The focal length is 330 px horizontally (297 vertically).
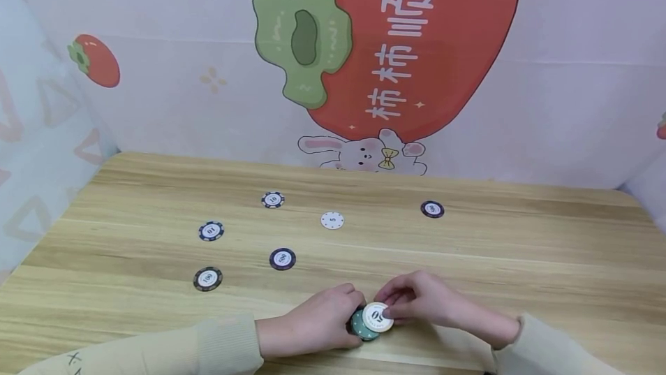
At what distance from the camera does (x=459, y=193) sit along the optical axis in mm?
604

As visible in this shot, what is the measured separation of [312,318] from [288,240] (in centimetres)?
18.7

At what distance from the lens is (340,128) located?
0.570 m

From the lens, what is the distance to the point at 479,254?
0.522 metres

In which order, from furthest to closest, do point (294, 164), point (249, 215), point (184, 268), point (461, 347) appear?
1. point (294, 164)
2. point (249, 215)
3. point (184, 268)
4. point (461, 347)

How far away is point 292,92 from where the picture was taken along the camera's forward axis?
0.514 m

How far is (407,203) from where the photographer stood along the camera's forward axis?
588 mm

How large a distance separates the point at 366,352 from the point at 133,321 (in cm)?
30.1

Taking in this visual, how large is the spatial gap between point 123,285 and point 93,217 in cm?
15.9

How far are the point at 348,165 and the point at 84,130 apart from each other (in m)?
0.483

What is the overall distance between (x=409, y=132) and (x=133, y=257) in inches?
19.18

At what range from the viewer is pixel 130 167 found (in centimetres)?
61.1

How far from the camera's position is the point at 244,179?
60.3cm

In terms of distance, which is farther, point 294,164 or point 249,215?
point 294,164

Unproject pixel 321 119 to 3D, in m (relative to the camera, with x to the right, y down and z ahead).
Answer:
(-0.019, -0.129, 0.556)

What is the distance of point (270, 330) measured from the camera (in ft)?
1.085

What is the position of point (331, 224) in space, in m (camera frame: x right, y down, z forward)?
(-0.002, 0.068, 0.548)

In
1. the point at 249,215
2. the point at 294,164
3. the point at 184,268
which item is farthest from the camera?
the point at 294,164

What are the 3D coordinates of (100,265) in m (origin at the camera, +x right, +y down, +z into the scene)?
(-0.341, 0.127, 0.474)

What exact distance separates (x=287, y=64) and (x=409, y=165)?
0.975 feet

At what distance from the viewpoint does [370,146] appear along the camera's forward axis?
23.67 inches

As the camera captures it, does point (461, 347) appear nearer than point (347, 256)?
Yes

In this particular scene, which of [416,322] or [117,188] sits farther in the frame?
[117,188]
